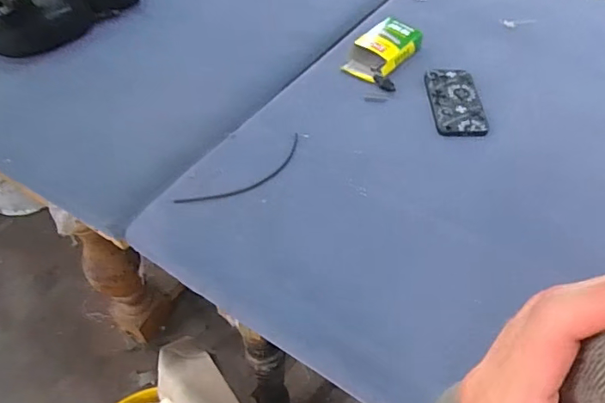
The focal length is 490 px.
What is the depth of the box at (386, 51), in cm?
85.9
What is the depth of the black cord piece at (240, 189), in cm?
72.9
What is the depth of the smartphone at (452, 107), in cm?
80.1
